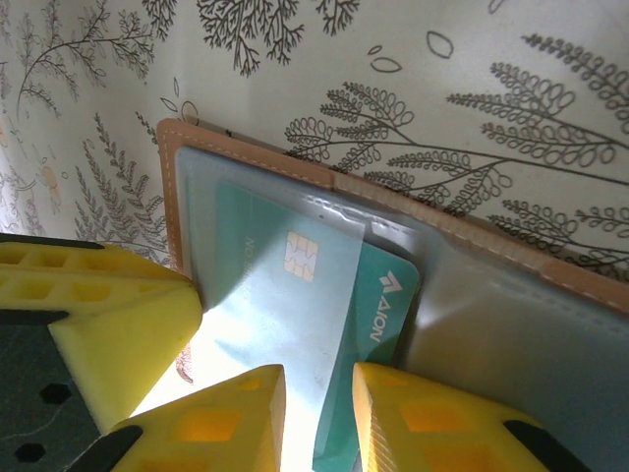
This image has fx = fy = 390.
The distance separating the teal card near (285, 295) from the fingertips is 2 centimeters.
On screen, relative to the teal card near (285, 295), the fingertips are lower.
